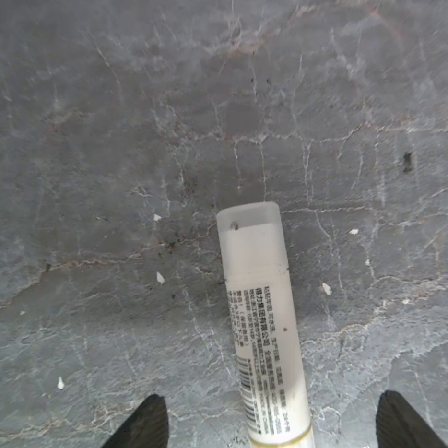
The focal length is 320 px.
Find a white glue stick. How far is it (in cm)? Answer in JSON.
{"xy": [264, 338], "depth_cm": 11.6}
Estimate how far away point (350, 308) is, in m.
0.142
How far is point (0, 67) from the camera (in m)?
0.140
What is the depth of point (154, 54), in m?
0.143
